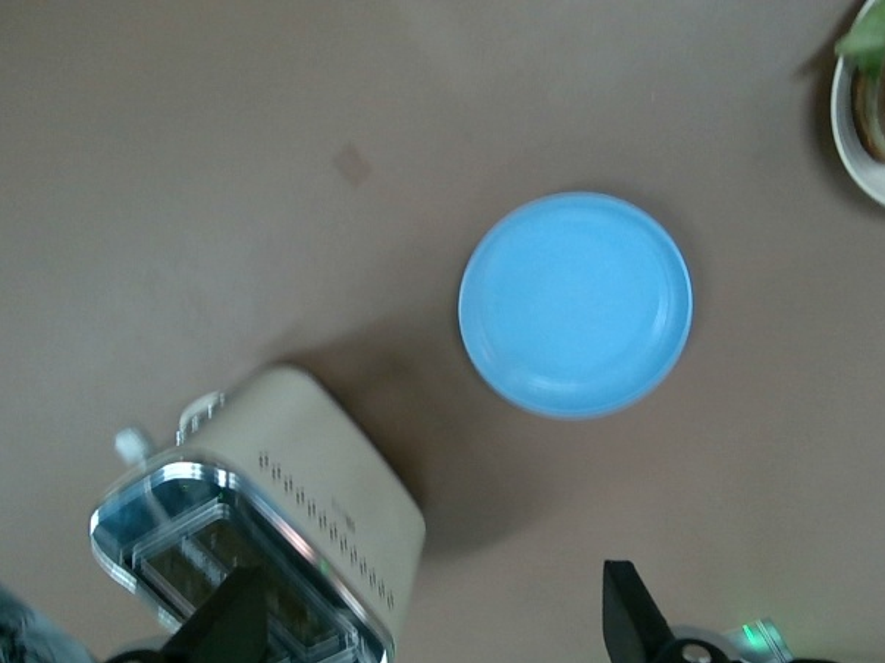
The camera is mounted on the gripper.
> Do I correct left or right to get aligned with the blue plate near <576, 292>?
Right
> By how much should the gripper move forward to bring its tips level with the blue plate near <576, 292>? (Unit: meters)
0.344m
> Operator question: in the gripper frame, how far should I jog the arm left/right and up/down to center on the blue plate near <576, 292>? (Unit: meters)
Right 0.099m; up 0.090m
